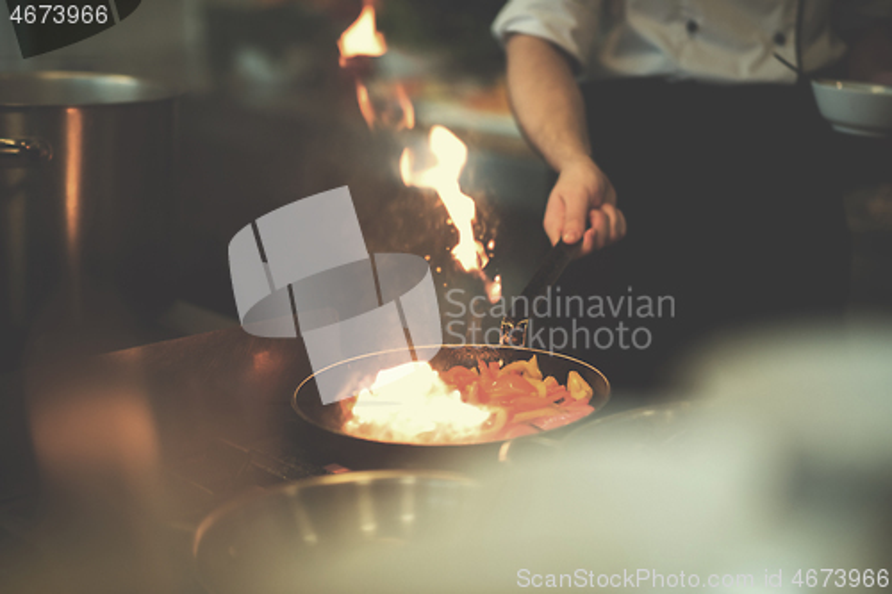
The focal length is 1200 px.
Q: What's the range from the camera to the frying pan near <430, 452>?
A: Approximately 97.8 cm.
